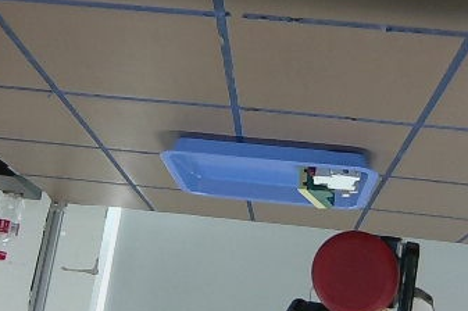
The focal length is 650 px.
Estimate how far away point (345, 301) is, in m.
0.334
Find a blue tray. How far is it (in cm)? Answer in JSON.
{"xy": [245, 171], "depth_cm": 111.4}
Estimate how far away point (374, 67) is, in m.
0.691
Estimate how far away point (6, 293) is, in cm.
259.5
